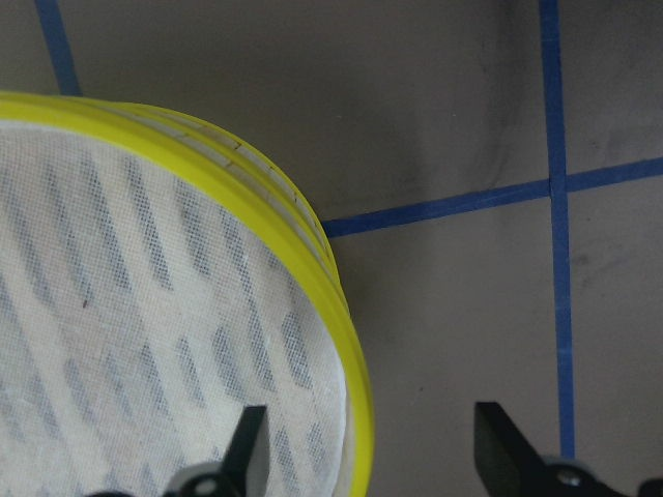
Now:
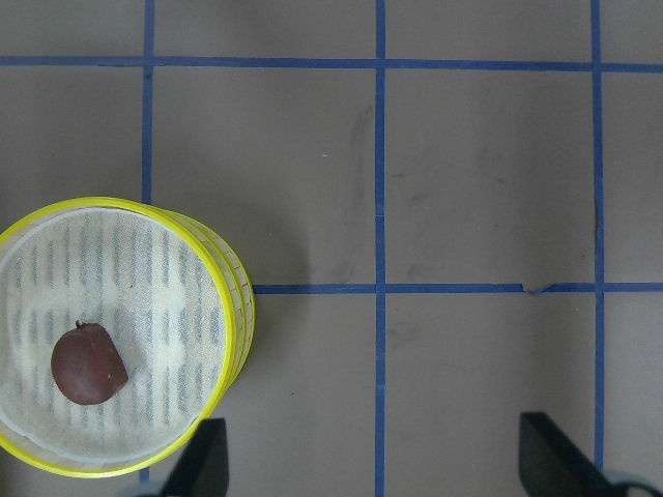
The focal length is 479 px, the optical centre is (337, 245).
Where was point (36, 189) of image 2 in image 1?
out of view
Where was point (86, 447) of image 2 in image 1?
out of view
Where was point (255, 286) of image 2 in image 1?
[327, 223]
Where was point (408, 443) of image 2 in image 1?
[611, 423]
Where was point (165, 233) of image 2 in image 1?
[128, 162]
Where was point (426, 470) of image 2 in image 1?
[637, 453]
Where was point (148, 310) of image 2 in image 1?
[140, 344]
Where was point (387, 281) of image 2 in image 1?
[570, 169]
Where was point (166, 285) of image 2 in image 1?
[165, 285]
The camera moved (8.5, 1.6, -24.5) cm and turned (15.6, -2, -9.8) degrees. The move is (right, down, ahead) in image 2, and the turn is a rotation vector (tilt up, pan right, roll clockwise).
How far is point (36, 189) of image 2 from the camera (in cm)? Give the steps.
Same point in image 1: out of view, so can't triangulate
Depth by eye ≈ 49.0 cm
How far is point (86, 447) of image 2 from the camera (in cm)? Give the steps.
Same point in image 1: out of view, so can't triangulate
Depth by eye ≈ 40.0 cm
